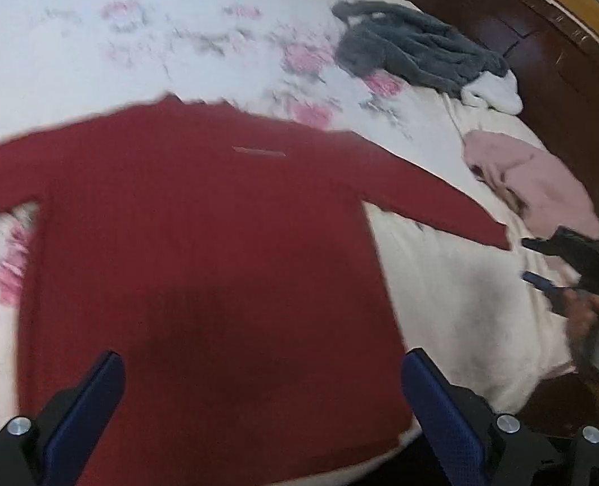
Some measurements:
camera to the surface at 424,158 distance pls
(in cm)

Roughly 70.7cm

whats closer to the camera the surface at 255,179 or the surface at 190,376

The surface at 190,376

What's the depth to the surface at 304,55? (in cm)

Roughly 81.7cm

Range to the surface at 407,227? (in cm)

Roughly 57.1cm

